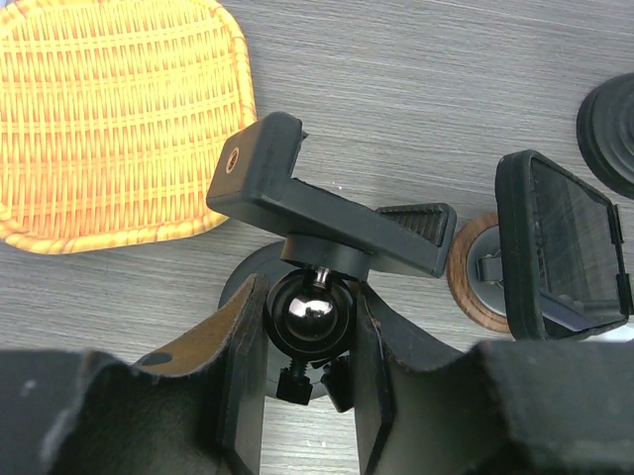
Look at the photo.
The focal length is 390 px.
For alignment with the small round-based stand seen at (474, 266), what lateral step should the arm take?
right: 12.0 centimeters

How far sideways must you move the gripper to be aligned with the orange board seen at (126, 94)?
left: 14.2 centimeters

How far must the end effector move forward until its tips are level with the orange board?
about 19.4 centimeters

